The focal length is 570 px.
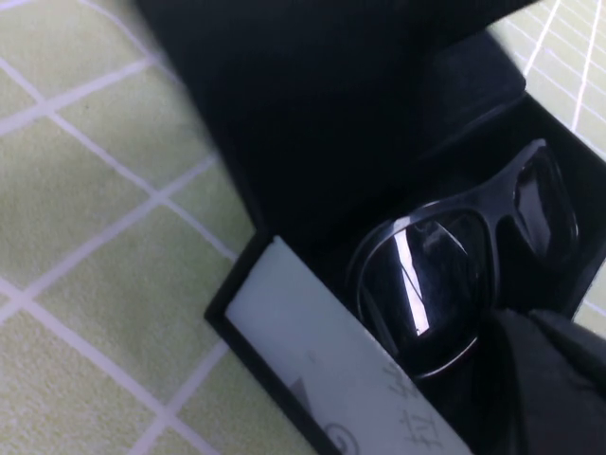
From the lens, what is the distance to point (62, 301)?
0.410 ft

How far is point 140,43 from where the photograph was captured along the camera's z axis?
19.4cm

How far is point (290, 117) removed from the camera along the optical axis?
20.2 cm

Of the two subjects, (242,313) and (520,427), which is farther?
(242,313)

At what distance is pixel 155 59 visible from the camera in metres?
0.19

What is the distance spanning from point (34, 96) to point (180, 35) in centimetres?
6.4

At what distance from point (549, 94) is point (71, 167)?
296 millimetres

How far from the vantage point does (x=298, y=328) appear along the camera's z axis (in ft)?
0.41

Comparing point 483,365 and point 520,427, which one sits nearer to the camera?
point 520,427

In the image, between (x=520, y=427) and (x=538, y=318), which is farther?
(x=538, y=318)

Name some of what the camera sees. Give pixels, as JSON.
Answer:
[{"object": "glasses", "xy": [446, 274]}]

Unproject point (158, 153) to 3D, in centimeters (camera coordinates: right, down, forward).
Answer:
(-4.1, -2.5, 16.6)

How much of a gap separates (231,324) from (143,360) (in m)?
0.02

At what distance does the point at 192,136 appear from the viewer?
0.18 meters

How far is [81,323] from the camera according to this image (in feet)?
0.41

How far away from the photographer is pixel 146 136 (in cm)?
16.8

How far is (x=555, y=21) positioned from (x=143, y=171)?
41.1 centimetres

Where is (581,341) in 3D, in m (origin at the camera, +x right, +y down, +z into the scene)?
(0.047, 0.017, 0.097)
